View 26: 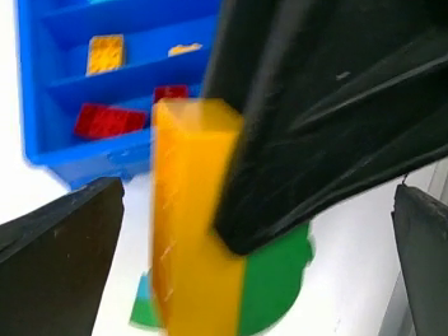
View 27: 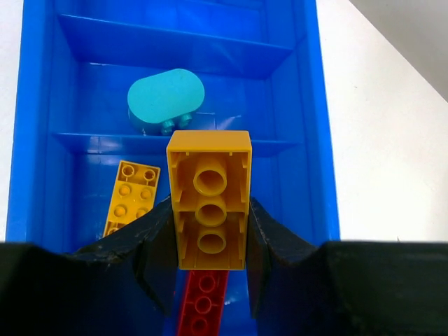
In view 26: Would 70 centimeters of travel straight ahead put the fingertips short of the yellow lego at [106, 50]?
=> nope
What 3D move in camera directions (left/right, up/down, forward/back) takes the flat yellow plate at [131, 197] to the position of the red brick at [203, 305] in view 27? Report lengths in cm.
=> 5 centimeters right, then 8 centimeters down, then 0 centimeters forward
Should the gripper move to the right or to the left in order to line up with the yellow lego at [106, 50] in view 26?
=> left
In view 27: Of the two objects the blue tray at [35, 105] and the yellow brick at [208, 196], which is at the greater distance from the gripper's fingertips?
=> the blue tray
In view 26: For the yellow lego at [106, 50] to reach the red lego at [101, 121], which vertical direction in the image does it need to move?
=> down
